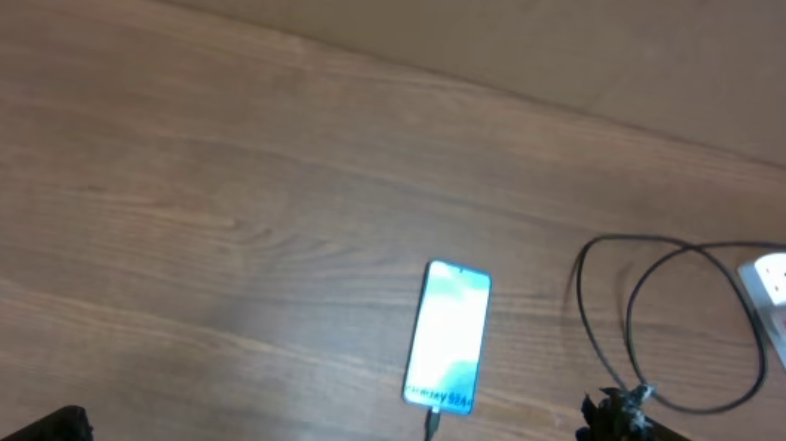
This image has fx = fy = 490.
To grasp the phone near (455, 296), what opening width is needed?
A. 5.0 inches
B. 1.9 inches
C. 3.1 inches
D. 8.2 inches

C. 3.1 inches

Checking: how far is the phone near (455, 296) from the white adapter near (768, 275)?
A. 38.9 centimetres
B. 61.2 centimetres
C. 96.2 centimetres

A. 38.9 centimetres

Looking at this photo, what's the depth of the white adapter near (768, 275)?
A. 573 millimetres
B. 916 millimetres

A. 573 millimetres

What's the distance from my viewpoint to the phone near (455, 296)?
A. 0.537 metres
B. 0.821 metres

A. 0.537 metres

